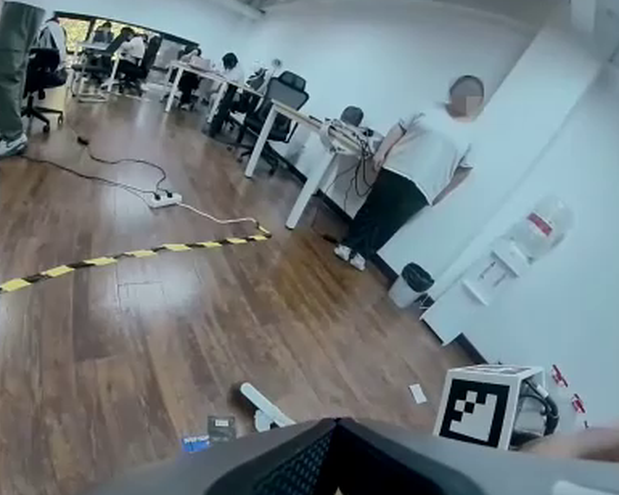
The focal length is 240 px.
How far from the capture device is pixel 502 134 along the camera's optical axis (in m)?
1.44

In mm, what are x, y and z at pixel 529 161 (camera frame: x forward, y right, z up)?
(1328, 1492, 688)

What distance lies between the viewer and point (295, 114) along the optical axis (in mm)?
1866

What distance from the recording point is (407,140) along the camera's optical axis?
1544 millimetres

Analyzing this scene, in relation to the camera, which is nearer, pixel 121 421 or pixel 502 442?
pixel 502 442

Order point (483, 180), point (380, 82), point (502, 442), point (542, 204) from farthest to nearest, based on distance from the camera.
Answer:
point (380, 82)
point (483, 180)
point (542, 204)
point (502, 442)

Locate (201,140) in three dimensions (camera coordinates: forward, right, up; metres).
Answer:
(2.780, -1.261, 1.291)

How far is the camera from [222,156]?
2.59m

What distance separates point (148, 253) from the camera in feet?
3.28

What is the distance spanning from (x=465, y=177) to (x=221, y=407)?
191.2 cm

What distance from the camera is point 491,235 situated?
1.55m

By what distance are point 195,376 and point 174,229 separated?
830 millimetres

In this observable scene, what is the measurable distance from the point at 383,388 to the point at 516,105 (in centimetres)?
211.4

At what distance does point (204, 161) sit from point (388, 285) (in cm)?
201.0

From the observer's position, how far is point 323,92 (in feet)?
9.62

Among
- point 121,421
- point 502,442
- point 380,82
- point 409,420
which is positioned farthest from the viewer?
point 380,82

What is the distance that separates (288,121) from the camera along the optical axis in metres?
2.98

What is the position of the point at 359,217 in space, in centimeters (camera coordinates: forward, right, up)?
(188.1, 38.0, 23.7)

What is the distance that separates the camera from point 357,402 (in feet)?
2.73

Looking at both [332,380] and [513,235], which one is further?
[513,235]

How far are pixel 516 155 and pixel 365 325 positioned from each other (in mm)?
1611

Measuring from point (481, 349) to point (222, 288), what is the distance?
6.287 feet

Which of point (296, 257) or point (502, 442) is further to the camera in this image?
point (296, 257)
